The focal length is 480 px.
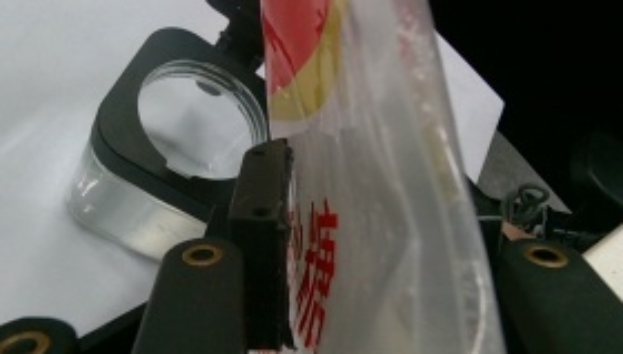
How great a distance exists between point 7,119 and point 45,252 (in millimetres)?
71

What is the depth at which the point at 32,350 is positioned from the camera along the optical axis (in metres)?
0.059

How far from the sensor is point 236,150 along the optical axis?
0.997 feet

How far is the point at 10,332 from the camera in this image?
6.1 centimetres

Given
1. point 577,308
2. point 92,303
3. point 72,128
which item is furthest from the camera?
point 72,128

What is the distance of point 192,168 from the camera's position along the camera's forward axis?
0.922ft

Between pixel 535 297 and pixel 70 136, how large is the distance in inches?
9.52

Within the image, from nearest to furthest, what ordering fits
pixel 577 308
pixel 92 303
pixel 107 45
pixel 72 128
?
pixel 577 308 < pixel 92 303 < pixel 72 128 < pixel 107 45

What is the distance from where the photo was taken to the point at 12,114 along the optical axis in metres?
0.235

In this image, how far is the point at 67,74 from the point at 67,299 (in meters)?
0.122

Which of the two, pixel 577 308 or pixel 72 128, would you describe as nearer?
pixel 577 308

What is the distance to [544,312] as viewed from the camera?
6.4cm

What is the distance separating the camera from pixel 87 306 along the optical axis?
0.221 metres

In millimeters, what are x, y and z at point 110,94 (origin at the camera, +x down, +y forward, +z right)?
(-31, 180, -77)

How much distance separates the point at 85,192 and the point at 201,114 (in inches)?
4.10

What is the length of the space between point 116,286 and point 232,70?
11.8cm

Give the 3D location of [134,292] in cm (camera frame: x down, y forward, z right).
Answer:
(5.7, 23.5, -8.7)

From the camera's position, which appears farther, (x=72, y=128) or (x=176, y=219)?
(x=72, y=128)

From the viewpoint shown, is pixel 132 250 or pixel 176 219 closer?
pixel 176 219

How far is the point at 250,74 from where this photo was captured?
221 millimetres

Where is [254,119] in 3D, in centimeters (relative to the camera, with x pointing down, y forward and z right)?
(-2.7, 22.1, -2.6)

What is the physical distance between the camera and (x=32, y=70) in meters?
0.250
